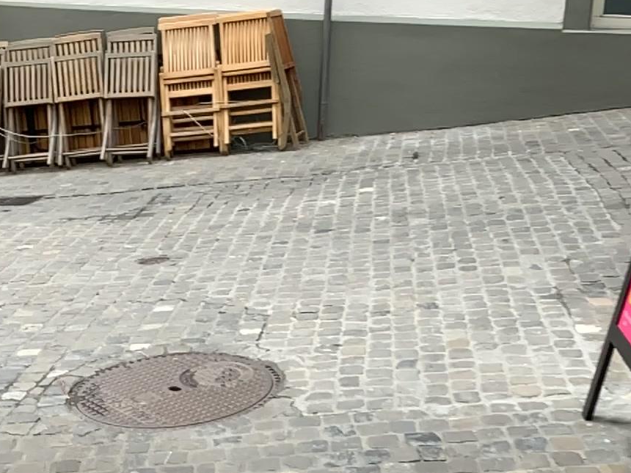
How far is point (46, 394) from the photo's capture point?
4.09 meters

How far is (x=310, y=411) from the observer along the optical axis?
3807mm

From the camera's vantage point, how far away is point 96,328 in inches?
190

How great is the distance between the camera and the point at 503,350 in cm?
425

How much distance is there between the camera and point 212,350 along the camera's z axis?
447 centimetres
